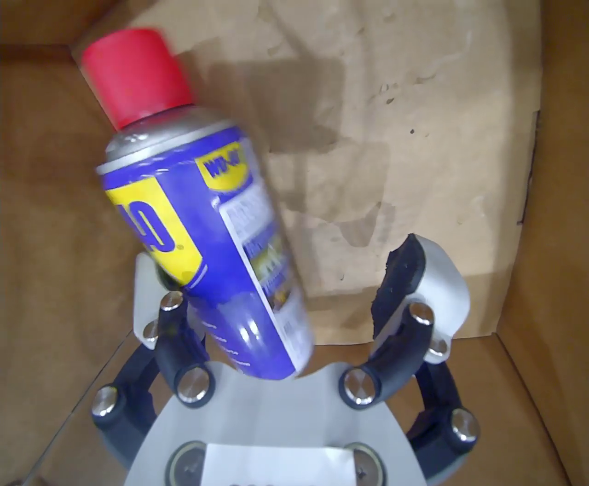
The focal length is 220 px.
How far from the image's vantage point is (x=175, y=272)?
9.1 cm

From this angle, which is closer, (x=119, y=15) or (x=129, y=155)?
(x=129, y=155)

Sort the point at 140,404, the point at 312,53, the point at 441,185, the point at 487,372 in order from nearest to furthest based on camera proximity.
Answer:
the point at 140,404 → the point at 312,53 → the point at 441,185 → the point at 487,372

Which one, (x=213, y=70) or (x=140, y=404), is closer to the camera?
(x=140, y=404)

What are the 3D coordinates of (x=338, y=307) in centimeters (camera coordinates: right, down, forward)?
(4.3, 5.9, 18.0)

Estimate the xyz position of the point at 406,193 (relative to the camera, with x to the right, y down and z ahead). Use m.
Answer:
(0.065, -0.023, 0.117)

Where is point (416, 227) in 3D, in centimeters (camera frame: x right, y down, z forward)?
(7.7, -0.5, 12.7)

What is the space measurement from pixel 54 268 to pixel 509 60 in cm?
21.0

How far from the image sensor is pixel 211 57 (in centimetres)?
9.7

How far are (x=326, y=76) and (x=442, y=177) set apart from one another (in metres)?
0.076

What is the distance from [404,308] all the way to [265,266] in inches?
2.24

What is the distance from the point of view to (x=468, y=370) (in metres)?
0.156

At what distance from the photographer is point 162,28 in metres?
0.093

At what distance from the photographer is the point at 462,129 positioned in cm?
9.5

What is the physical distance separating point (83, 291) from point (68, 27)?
0.418ft

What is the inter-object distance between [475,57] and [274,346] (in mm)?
155

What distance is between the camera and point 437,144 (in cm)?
10.1

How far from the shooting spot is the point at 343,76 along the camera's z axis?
0.304 ft

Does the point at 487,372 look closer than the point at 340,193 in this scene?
No

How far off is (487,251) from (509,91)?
0.291 feet

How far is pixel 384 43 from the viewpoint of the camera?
8.4cm

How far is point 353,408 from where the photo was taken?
52 millimetres

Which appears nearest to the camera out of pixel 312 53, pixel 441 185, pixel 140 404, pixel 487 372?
pixel 140 404
